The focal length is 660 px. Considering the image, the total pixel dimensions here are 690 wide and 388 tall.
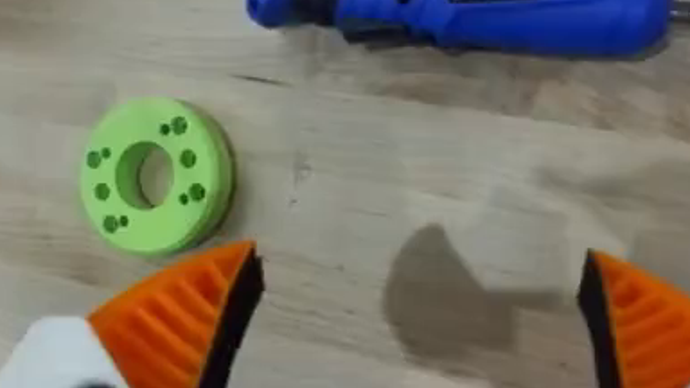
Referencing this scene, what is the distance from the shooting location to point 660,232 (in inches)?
11.92

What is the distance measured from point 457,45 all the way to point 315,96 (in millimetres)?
89

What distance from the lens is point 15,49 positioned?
0.440 metres

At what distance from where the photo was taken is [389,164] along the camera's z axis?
0.350 m

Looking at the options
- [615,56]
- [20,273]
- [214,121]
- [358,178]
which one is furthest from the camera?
[20,273]

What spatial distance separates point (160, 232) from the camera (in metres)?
0.371

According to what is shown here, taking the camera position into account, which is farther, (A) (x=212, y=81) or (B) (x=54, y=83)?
(B) (x=54, y=83)

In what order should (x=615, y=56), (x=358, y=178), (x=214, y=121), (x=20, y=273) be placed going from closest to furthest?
(x=615, y=56) → (x=358, y=178) → (x=214, y=121) → (x=20, y=273)

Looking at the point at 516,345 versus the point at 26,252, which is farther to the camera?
the point at 26,252

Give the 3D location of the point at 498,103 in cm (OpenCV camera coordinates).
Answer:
(7.9, -4.6, 33.3)

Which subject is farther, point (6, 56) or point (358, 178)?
point (6, 56)

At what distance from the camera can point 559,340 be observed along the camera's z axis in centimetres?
31.4

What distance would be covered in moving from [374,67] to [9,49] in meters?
0.246

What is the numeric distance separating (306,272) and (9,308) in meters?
0.201

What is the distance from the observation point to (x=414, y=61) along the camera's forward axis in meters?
0.350

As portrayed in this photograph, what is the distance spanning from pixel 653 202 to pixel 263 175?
206 millimetres

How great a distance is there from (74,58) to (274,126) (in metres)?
0.144

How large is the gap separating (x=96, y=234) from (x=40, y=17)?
0.145 meters

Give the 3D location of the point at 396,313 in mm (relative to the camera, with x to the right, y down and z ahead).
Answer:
(27, 63, 343)

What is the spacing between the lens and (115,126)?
38.5 centimetres

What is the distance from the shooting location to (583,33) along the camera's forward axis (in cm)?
27.9

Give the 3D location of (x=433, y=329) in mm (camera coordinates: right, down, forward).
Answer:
(46, 70, 336)

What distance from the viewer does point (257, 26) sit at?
38.3 centimetres
